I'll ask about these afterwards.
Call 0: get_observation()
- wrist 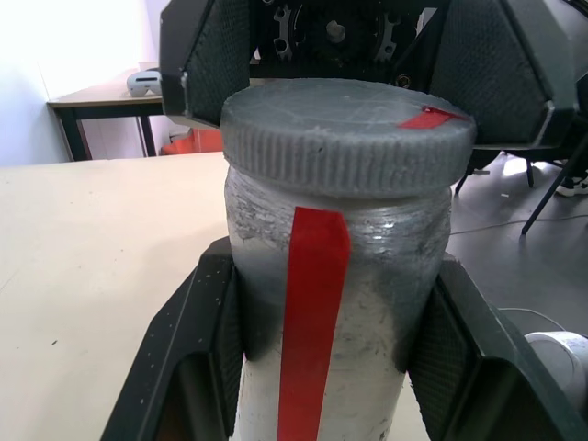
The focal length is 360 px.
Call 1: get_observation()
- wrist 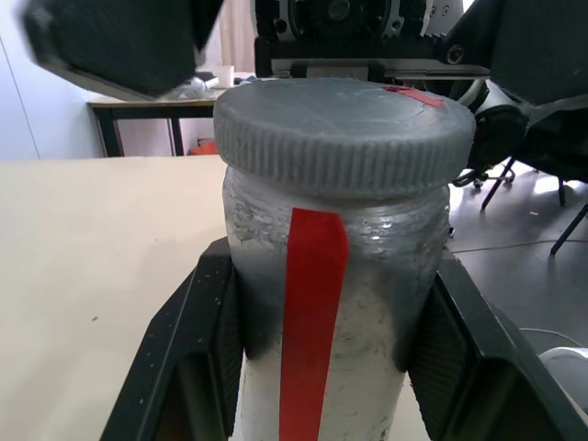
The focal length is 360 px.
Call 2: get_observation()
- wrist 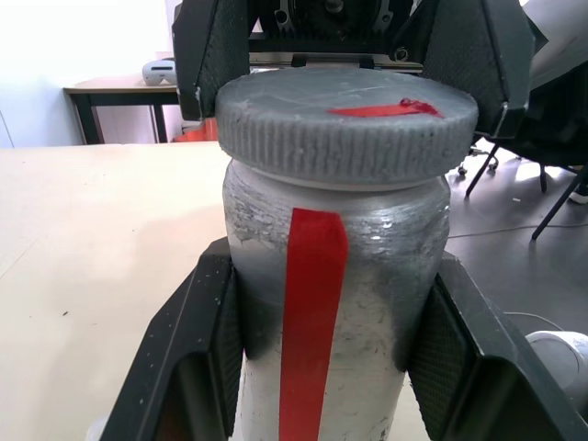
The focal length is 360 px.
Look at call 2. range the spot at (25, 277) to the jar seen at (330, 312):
36 cm
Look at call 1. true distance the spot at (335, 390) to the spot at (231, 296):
3 cm
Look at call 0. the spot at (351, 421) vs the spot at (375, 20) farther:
The spot at (375, 20)
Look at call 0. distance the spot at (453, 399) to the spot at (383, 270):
3 cm
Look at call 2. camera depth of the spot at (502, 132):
6 cm
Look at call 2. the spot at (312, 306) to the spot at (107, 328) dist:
26 cm
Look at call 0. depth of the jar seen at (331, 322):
6 cm
